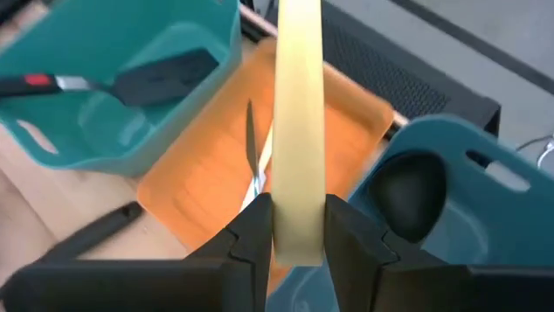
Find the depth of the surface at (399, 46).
59.9 cm
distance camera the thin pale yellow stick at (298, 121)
10.4 cm
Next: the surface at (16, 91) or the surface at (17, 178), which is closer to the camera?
the surface at (16, 91)
